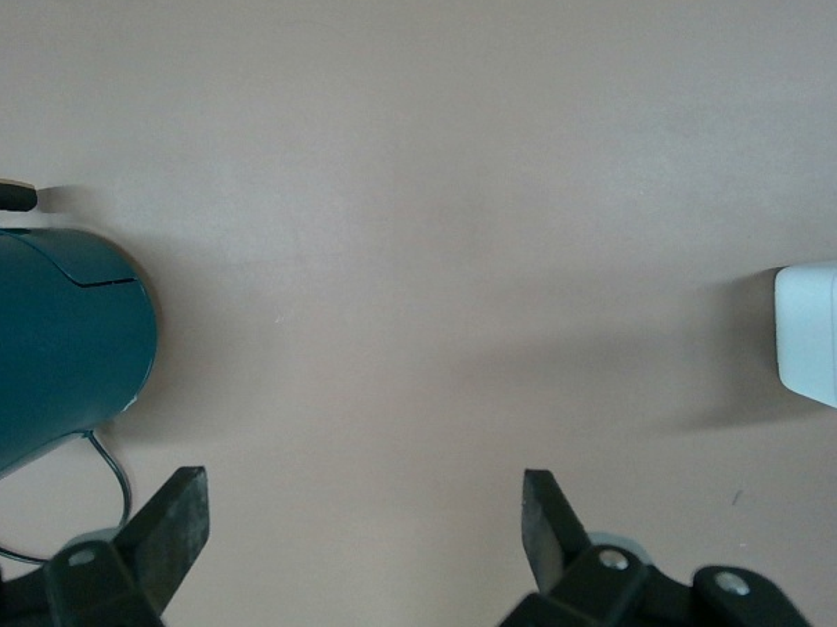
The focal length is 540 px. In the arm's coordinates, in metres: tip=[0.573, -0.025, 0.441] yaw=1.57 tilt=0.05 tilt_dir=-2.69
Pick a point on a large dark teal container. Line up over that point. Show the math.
Large dark teal container: at (54, 335)
Where the gripper would land: (398, 337)
Offset right in the image ≈ -0.279 m
Offset up in the image ≈ 0.027 m
Image right, in the arm's axes = (cos(yaw), sin(yaw)) = (cos(1.57), sin(1.57)) = (0.001, 1.000)
Image up, in the arm's axes = (-sin(yaw), cos(yaw)) = (-1.000, 0.001)
Move = offset right * image right + offset up * image up = -0.279 * (0.001, 1.000) + 0.027 * (-1.000, 0.001) = (-0.027, -0.279) m
Target = tip + move = (0.573, -0.025) + (-0.027, -0.279) = (0.546, -0.304) m
Distance to move = sqrt((-0.027)^2 + (-0.279)^2) = 0.280 m
Already lined up (within 0.02 m)? 0.280 >= 0.02, so no
